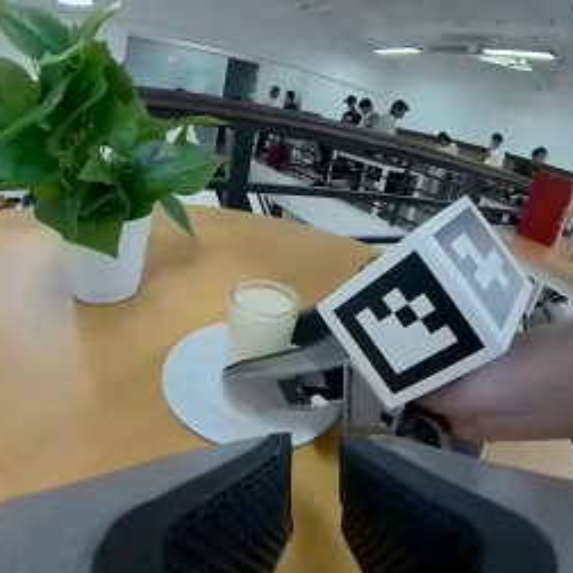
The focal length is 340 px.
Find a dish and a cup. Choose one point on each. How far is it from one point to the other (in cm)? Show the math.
Dish: at (187, 385), depth ≈ 25.6 cm
Cup: at (262, 314), depth ≈ 24.4 cm
Difference in the image plane ≈ 8.7 cm
Depth difference = 25.6 - 24.4 = 1.2 cm
Total distance = sqrt(difference in the image plane^2 + depth difference^2) = sqrt(8.7^2 + 1.2^2) = 8.8 cm
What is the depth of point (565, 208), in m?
1.152
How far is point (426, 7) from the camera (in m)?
4.325
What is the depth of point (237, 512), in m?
0.079
